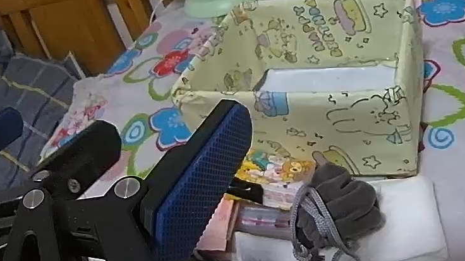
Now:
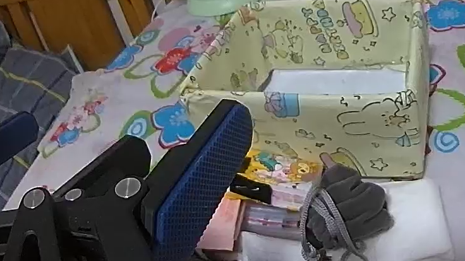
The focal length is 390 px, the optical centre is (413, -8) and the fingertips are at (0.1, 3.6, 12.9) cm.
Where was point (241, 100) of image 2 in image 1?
[239, 100]
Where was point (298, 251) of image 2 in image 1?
[289, 250]
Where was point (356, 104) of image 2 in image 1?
[344, 101]
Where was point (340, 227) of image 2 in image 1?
[330, 226]
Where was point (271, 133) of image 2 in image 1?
[262, 132]
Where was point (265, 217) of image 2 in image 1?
[258, 216]
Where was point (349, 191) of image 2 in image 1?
[339, 190]
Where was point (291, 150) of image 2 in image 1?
[283, 149]
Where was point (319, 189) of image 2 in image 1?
[308, 188]
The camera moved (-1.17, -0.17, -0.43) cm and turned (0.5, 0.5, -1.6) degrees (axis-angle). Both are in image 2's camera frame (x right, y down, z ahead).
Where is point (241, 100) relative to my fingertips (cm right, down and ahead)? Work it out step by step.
Same point in image 1: (239, 100)
Lens distortion: too large to triangulate
Depth ≈ 25.9 cm
Right of the camera ≈ -12.7 cm
Down from the camera ≈ 8.0 cm
Offset = (right, down, depth) - fingertips = (-12.7, 8.0, 25.9) - (0.1, 3.6, 12.9) = (-12.8, 4.4, 13.0) cm
Between the fingers? no
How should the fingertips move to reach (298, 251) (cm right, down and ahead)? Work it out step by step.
Same point in image 1: (289, 250)
Lens distortion: too large to triangulate
Depth ≈ 22.0 cm
Right of the camera ≈ -8.1 cm
Down from the camera ≈ 18.2 cm
Offset = (right, down, depth) - fingertips = (-8.1, 18.2, 22.0) - (0.1, 3.6, 12.9) = (-8.2, 14.6, 9.1) cm
Between the fingers? no
